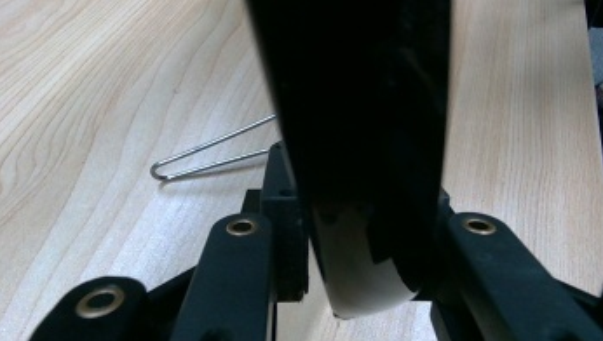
- distance from point <124, 61> to point <555, 240> (cm): 25.0
- nearest to cam (point <384, 239>|point <201, 80>): point <384, 239>
- point <555, 240> depth estimate (cm): 16.9
- point <124, 61> z-depth (cm): 23.0
- point <321, 291> range from camera (cm): 15.4
